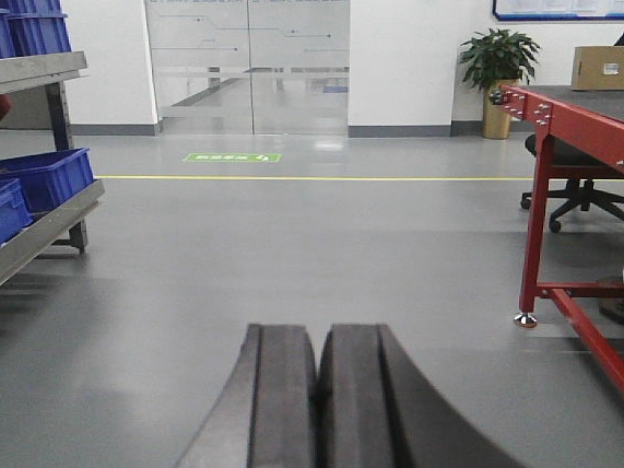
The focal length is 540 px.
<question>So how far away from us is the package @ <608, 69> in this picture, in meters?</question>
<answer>1.91 metres</answer>
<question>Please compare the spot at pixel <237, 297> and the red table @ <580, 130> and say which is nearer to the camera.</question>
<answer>the red table @ <580, 130></answer>
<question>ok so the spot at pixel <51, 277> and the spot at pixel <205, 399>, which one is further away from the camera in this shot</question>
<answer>the spot at pixel <51, 277></answer>
